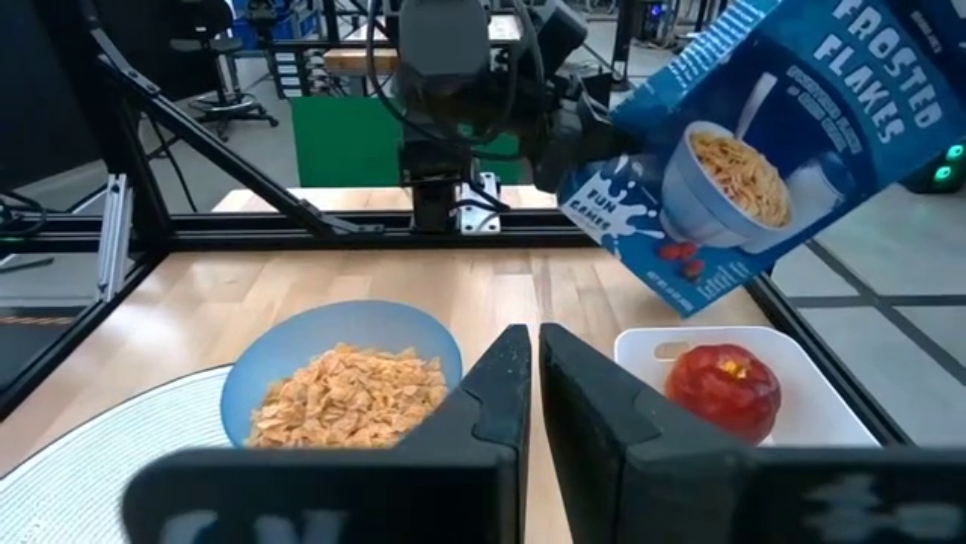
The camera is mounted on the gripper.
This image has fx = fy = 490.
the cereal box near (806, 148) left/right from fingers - Right by 9.5in
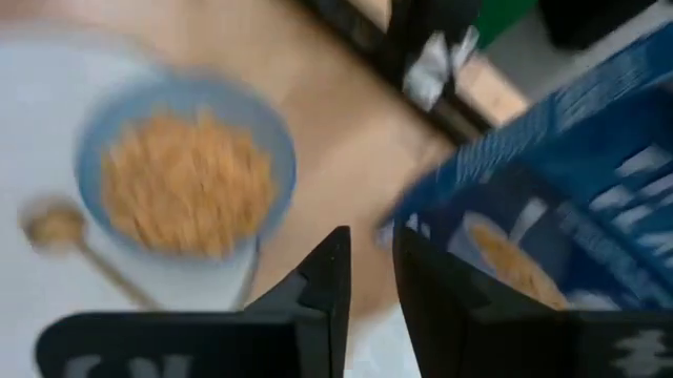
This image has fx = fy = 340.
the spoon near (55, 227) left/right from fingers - Left by 9.6in
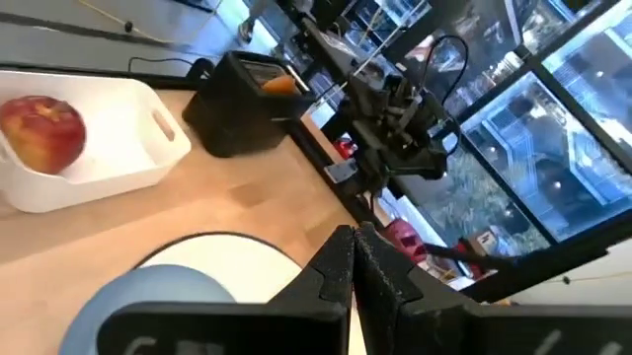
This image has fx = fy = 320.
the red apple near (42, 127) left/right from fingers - Left by 11.9in
